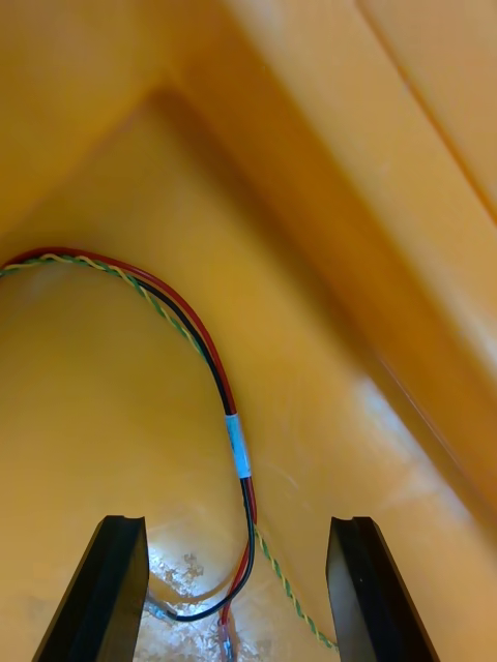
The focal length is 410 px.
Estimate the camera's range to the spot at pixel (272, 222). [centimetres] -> 12.6 centimetres
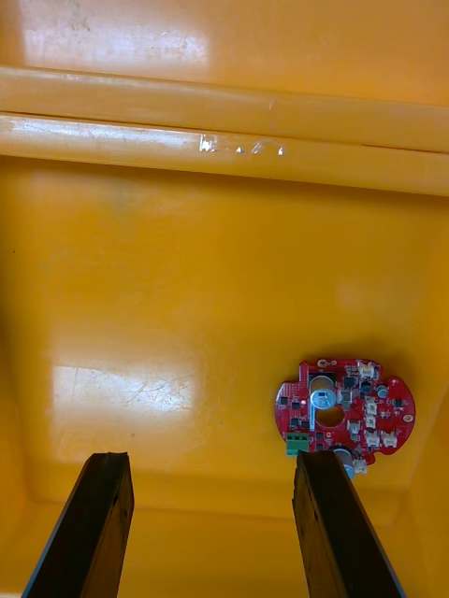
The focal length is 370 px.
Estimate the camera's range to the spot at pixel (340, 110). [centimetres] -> 13.2 centimetres
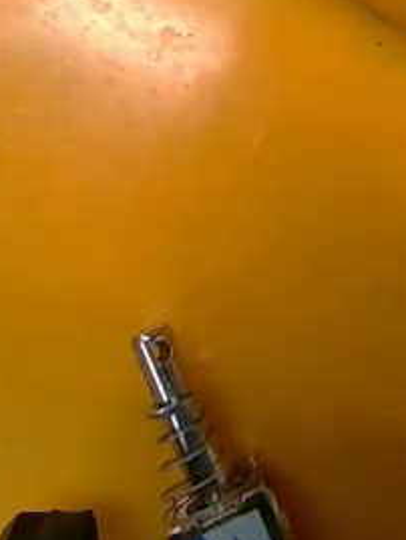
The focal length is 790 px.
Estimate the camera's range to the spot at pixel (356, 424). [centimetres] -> 11.6 centimetres
